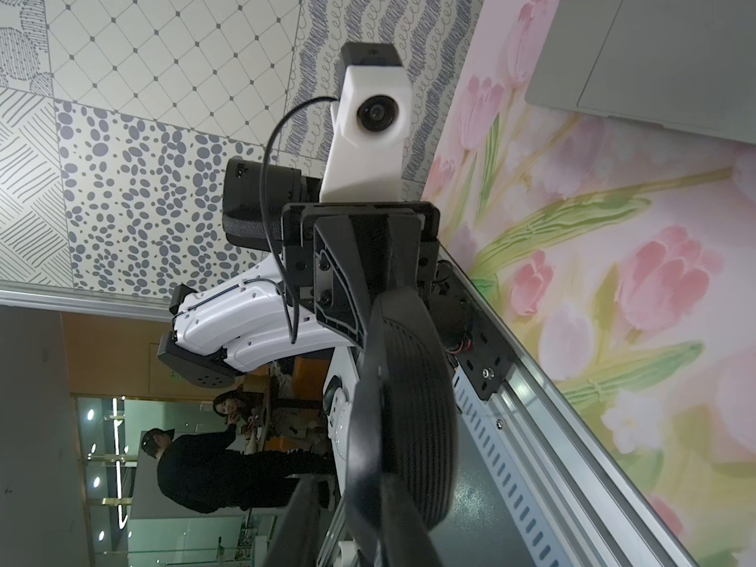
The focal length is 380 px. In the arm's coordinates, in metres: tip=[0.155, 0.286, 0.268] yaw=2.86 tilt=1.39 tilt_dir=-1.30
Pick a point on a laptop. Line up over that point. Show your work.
Laptop: at (735, 42)
Where the gripper would land: (436, 500)
Offset right in the image ≈ 0.050 m
Offset up in the image ≈ 0.245 m
Image right, in the arm's axes = (cos(yaw), sin(yaw)) = (cos(2.86), sin(2.86)) = (-0.961, 0.278)
Image up, in the arm's axes = (-sin(yaw), cos(yaw)) = (-0.278, -0.961)
Move = offset right × image right + offset up × image up = 0.050 × (-0.961, 0.278) + 0.245 × (-0.278, -0.961) = (-0.116, -0.222) m
Target = tip + move = (0.155, 0.286) + (-0.116, -0.222) = (0.039, 0.064) m
Distance to move = √((-0.116)² + (-0.222)²) = 0.250 m
Lined up to begin with (within 0.02 m)? 0.250 ≥ 0.02, so no
